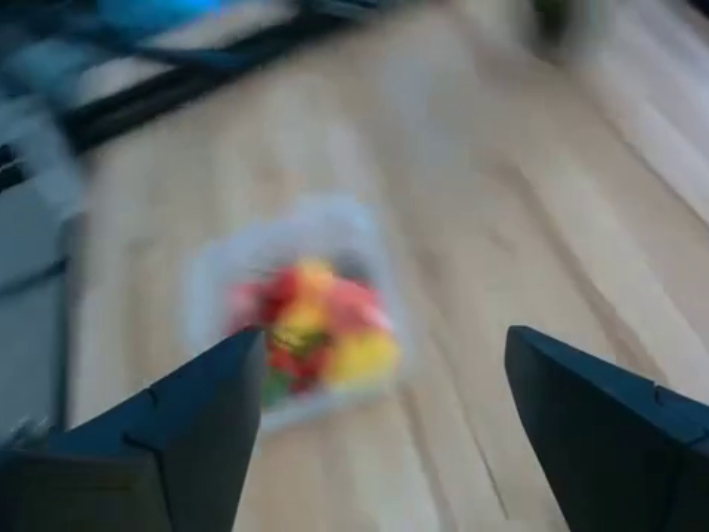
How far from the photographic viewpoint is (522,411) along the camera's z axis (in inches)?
3.94

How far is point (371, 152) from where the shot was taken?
526 mm

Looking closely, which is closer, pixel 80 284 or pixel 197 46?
pixel 80 284

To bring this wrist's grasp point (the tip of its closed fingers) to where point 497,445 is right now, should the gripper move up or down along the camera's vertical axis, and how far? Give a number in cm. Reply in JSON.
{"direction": "down", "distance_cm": 11.4}

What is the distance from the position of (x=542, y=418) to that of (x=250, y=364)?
56mm

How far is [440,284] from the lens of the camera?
16.87 inches

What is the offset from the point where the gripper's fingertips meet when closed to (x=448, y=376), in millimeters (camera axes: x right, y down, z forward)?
(65, 70, 279)

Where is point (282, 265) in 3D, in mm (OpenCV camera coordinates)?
(-72, -1, 486)

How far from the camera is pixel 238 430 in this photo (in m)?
0.085

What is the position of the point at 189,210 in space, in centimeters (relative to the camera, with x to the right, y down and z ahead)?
(-19.2, -6.5, 56.0)

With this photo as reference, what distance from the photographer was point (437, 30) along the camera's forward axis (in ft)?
1.940

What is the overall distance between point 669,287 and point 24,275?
0.688 m

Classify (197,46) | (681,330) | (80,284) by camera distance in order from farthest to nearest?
1. (197,46)
2. (80,284)
3. (681,330)

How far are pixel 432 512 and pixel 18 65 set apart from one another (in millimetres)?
637

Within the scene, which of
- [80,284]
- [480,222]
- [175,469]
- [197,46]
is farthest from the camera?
[197,46]

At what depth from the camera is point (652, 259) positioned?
1.272 ft

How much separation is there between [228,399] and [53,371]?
52.3cm

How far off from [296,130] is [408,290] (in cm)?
26.0

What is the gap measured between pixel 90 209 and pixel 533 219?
531 mm

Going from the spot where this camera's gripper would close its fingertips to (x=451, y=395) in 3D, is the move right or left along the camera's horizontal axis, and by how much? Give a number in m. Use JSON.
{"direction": "right", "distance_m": 0.066}

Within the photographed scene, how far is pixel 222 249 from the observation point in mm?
519

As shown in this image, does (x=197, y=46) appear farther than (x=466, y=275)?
Yes

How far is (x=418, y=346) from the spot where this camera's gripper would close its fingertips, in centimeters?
30.5

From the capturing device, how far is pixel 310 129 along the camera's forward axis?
0.570m

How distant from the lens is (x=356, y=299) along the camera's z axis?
1.356ft

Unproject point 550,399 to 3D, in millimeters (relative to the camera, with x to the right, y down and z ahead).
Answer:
(36, 25, 89)

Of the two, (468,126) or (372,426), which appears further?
(468,126)
